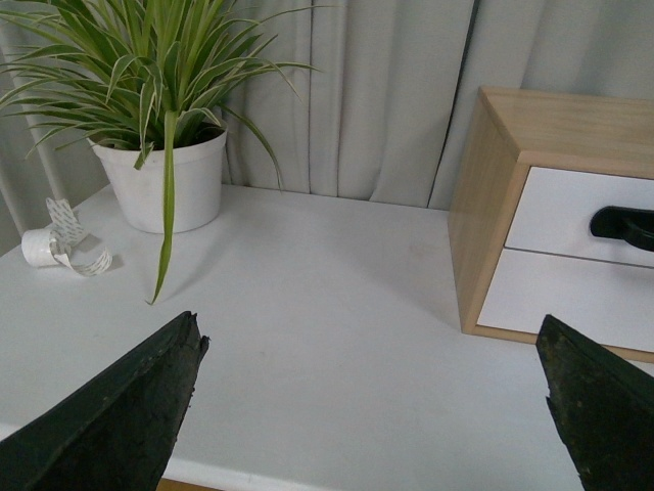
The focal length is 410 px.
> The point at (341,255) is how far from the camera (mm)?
563 millimetres.
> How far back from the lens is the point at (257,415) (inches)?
13.8 inches.
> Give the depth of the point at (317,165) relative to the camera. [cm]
67.4 centimetres.
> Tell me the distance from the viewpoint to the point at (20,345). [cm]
40.4 centimetres.
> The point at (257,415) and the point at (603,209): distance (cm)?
34.1 centimetres.
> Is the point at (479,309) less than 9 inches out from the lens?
Nope.
